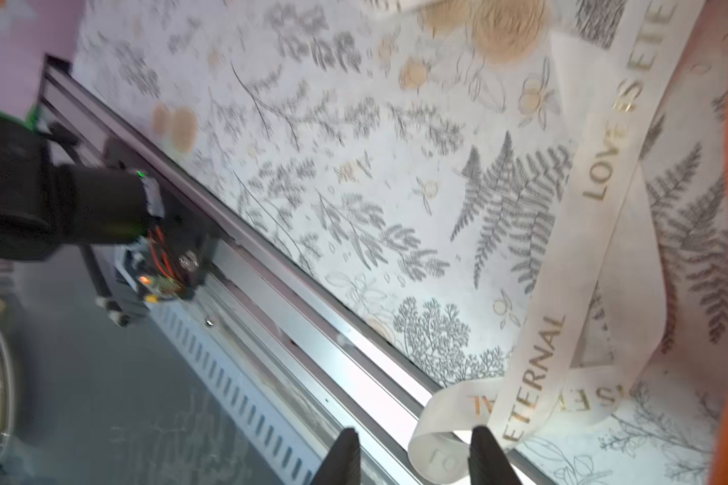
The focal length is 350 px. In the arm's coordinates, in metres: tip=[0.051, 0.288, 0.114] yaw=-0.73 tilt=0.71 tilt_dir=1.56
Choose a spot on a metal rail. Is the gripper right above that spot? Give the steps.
Metal rail: pixel (300, 292)
Going straight down, the gripper lands at: (505, 360)
Offset right in the picture ~ -0.147 m
Offset up in the picture ~ 0.029 m
Picture right, in the arm's axes = (cos(yaw), sin(yaw)) = (cos(-0.73), sin(-0.73)) = (0.745, -0.667)
Picture up, in the arm's axes = (-sin(yaw), cos(yaw)) = (0.667, 0.745)
Move = offset right * picture right + offset up * picture up = -0.147 * (0.745, -0.667) + 0.029 * (0.667, 0.745) = (-0.090, 0.120) m
New position = tip + move = (0.051, 0.288) + (-0.090, 0.120) = (-0.039, 0.408) m
Distance to move = sqrt((-0.090)**2 + 0.120**2) = 0.150 m
Lined up (within 0.02 m)? 0.150 >= 0.02, so no
